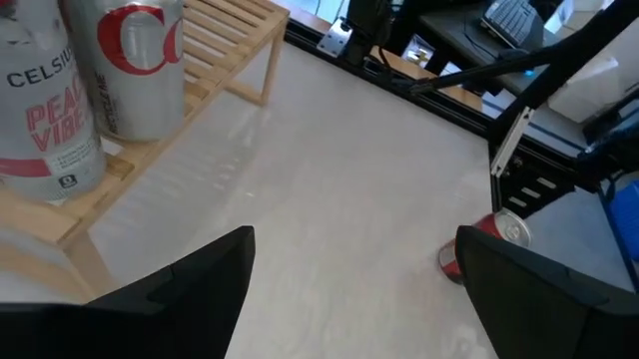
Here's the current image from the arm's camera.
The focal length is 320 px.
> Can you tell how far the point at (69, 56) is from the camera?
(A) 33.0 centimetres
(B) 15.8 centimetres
B
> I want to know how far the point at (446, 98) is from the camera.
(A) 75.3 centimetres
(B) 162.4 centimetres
A
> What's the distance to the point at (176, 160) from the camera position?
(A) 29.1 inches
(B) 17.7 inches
B
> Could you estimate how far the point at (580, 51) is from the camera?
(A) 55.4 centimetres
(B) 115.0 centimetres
A
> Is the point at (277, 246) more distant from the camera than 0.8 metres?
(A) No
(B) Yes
A
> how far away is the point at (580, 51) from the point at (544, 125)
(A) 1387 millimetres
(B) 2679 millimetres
B
